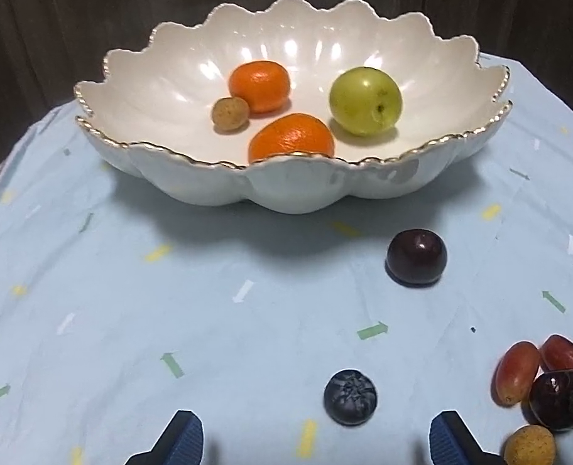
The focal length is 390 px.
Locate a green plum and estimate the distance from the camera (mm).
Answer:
(364, 100), 230 mm

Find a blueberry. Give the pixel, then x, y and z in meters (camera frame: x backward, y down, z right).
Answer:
(350,397), at (-0.131, 0.060, 0.024)

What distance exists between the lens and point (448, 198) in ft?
0.73

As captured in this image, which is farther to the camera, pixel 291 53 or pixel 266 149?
pixel 291 53

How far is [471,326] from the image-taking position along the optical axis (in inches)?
6.33

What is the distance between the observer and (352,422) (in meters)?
0.13

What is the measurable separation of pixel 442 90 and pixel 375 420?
0.24m

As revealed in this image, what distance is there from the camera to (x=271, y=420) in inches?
5.37

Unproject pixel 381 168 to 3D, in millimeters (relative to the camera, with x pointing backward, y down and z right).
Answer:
(-158, -28, 39)

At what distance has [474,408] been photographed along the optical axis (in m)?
0.13

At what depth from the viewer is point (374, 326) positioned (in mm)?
164

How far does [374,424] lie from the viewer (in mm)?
133

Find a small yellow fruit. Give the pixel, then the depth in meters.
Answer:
(529,452), 0.103 meters

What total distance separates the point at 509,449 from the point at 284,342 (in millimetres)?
104

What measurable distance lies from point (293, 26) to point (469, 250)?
26.7 cm

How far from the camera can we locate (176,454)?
8.4 cm

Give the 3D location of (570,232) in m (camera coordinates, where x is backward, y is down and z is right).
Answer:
(-0.198, -0.010, 0.178)

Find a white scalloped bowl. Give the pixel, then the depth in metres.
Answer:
(170, 165), 0.154 metres

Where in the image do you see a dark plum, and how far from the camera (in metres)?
[416, 256], 0.169 metres

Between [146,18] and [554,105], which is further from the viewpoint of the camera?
[146,18]

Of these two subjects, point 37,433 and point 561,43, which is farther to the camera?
point 561,43

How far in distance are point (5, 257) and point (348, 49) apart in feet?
1.05
